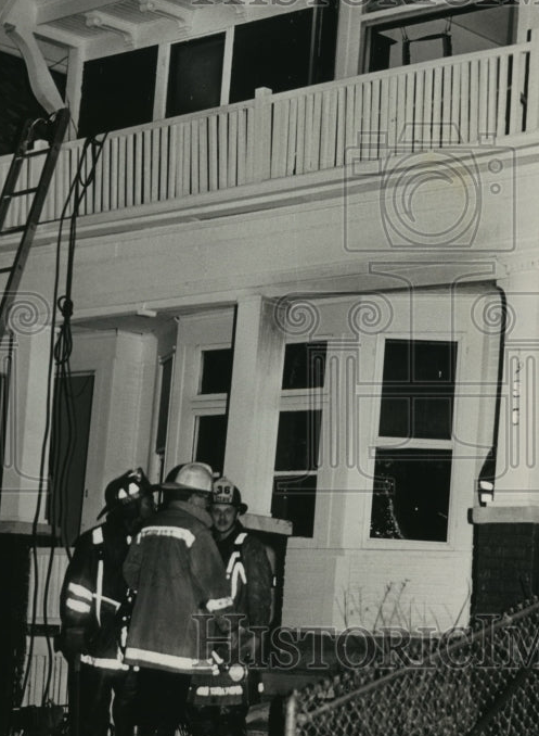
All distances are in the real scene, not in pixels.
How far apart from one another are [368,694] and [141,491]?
248 cm

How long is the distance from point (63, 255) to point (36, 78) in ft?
9.63

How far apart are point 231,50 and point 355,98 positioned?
3.36 meters

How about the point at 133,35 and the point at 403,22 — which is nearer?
the point at 403,22

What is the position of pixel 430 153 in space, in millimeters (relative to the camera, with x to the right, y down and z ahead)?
(1228, -1638, 10836)

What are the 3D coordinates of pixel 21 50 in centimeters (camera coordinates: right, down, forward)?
(-273, -349, 1558)

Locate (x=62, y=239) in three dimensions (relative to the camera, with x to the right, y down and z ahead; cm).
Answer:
(-196, -122, 1347)

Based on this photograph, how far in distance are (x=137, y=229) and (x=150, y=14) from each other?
3094 millimetres

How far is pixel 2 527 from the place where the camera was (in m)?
13.1

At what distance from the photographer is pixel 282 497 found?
12873 mm

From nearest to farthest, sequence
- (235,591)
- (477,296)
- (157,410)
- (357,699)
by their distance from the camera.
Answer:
(357,699)
(235,591)
(477,296)
(157,410)

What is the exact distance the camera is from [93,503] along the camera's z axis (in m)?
14.6

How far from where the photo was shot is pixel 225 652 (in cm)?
878

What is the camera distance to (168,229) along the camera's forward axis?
12.8 metres

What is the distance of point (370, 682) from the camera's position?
743cm

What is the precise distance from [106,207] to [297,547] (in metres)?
3.60

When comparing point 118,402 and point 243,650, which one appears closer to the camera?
point 243,650

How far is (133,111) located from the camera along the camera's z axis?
15.2 m

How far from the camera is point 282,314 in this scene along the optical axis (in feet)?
40.4

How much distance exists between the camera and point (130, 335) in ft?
47.5

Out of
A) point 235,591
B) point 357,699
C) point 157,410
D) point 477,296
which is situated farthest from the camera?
point 157,410

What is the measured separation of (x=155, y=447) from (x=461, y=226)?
4.79 m
